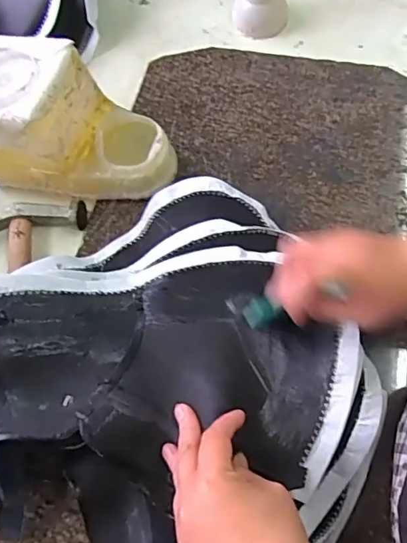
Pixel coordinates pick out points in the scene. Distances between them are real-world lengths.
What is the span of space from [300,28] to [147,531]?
596 millimetres

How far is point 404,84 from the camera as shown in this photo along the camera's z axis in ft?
1.84

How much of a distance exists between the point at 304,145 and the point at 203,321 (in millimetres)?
236

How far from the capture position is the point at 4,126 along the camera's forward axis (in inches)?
17.64

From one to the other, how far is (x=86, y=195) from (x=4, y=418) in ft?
0.78

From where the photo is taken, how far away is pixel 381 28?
62.5cm

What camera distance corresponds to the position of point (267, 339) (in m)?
0.43

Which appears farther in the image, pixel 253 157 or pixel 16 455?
pixel 253 157

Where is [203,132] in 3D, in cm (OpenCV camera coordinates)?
(0.0, -15.9, 55.9)

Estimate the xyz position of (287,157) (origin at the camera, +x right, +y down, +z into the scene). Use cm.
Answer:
(9.3, -12.6, 53.7)

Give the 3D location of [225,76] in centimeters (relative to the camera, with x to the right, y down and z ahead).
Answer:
(2.7, -23.5, 59.0)

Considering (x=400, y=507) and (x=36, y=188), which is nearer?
(x=400, y=507)

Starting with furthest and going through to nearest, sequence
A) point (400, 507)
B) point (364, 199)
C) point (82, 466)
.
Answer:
1. point (364, 199)
2. point (82, 466)
3. point (400, 507)

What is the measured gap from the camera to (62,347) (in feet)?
1.35

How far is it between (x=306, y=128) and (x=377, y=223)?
0.452ft

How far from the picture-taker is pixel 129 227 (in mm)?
517

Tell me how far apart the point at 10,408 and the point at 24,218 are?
0.696 ft

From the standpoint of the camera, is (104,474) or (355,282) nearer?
(355,282)

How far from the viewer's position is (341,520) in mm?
395

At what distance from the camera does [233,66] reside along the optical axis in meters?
0.60

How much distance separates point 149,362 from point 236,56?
1.298 ft

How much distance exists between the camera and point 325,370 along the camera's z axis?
0.41 m

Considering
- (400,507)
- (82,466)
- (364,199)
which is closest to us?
(400,507)
